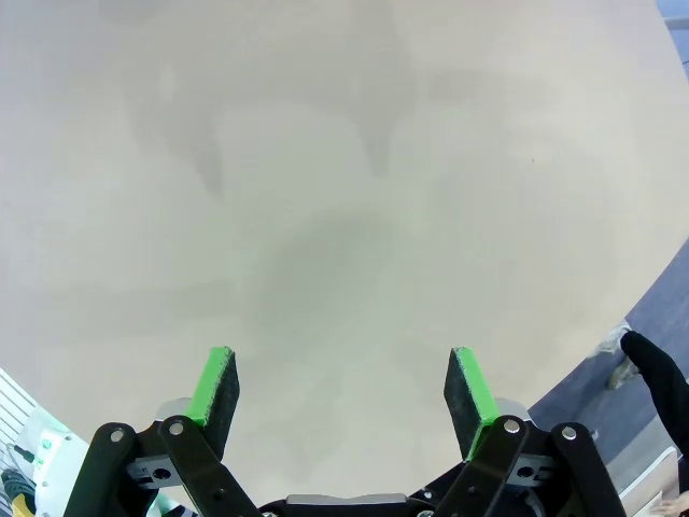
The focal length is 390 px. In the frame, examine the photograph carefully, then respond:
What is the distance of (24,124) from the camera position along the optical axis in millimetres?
166

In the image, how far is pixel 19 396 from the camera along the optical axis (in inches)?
13.93

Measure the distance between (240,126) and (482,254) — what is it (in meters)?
0.17

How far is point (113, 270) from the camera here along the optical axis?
0.21 meters

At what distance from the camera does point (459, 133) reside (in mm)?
214

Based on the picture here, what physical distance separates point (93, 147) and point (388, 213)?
178mm

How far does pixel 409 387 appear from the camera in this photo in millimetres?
273

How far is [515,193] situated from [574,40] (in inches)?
4.76

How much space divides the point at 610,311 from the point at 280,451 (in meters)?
0.30

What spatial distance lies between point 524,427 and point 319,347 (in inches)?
6.80

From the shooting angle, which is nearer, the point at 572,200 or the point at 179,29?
the point at 179,29

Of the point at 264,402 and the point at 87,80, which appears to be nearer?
the point at 87,80

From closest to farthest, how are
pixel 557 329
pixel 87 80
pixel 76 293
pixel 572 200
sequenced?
1. pixel 87 80
2. pixel 76 293
3. pixel 572 200
4. pixel 557 329

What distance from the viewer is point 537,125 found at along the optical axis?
0.22m

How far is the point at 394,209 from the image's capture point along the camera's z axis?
224mm

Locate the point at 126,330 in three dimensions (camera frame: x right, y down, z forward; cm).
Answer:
(-14.2, 4.1, 22.3)

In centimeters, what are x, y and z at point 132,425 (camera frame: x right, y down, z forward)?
(-16.3, 12.2, 25.0)

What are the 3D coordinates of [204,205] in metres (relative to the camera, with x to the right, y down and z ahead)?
(-0.079, -0.034, 0.206)

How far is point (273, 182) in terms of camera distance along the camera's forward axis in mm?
208

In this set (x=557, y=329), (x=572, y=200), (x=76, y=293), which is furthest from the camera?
(x=557, y=329)

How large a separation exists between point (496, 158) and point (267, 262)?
0.502 ft

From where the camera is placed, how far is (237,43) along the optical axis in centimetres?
17.8

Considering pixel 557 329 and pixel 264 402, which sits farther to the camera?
pixel 557 329
